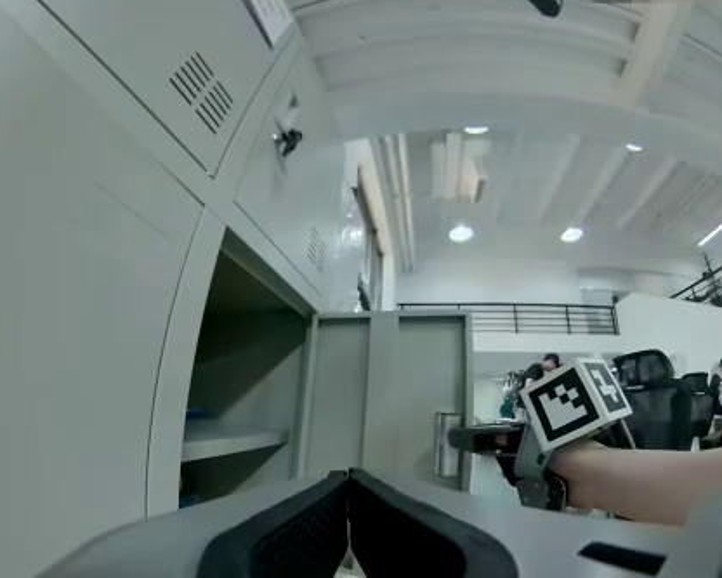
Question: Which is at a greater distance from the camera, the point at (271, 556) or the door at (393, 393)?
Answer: The door at (393, 393), by depth.

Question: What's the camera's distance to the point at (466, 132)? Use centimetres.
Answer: Its depth is about 384.6 cm.

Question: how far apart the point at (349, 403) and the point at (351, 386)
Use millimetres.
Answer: 28 mm

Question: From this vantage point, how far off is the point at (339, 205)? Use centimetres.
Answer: Depth: 58.9 cm.

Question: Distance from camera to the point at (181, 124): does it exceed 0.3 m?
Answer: Nope

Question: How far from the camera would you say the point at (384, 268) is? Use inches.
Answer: Around 245.4 in.

